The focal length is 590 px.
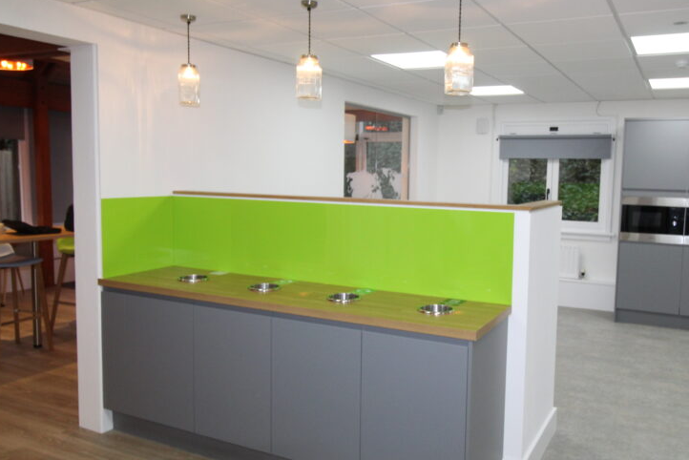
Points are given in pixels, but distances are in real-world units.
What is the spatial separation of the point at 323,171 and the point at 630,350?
10.8 ft

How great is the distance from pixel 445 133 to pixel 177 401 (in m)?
5.56

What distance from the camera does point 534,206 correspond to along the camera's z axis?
2843 millimetres

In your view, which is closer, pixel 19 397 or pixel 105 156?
pixel 105 156

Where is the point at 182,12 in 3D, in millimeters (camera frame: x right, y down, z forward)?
(-918, -1244, 3488)

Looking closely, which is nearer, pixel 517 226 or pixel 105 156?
pixel 517 226

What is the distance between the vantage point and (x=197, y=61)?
13.7ft

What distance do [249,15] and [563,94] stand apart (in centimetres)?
412

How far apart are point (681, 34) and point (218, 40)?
121 inches

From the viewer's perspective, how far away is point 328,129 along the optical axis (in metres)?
5.67

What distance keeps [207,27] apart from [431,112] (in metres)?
4.33

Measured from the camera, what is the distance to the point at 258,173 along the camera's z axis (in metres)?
4.83

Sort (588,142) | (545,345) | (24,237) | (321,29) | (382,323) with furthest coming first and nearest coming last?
(588,142), (24,237), (321,29), (545,345), (382,323)

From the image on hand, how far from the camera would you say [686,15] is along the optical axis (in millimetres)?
3133

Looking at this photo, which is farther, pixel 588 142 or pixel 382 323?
pixel 588 142

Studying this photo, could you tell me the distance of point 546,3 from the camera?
3019 millimetres

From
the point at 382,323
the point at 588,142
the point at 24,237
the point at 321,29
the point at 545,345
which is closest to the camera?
the point at 382,323

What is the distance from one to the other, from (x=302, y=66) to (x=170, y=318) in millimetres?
1536

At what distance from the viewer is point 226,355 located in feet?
10.3

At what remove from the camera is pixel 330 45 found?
4274mm

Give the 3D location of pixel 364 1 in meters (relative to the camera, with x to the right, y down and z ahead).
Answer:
(0.11, -1.22, 3.15)

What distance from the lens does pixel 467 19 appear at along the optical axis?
3394 millimetres

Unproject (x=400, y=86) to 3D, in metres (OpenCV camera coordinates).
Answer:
(0.59, -1.49, 6.11)
